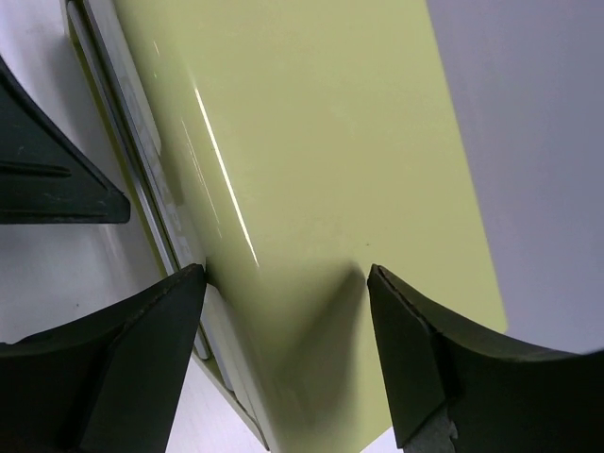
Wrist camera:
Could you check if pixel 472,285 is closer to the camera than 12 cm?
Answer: no
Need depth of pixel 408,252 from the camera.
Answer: around 16.8 cm
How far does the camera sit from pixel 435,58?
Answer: around 18.0 cm
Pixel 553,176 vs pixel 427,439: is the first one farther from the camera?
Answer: yes
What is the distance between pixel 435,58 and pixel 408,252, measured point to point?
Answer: around 9.7 cm
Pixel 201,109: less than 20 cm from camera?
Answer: yes
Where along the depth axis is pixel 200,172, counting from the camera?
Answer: around 13.1 cm
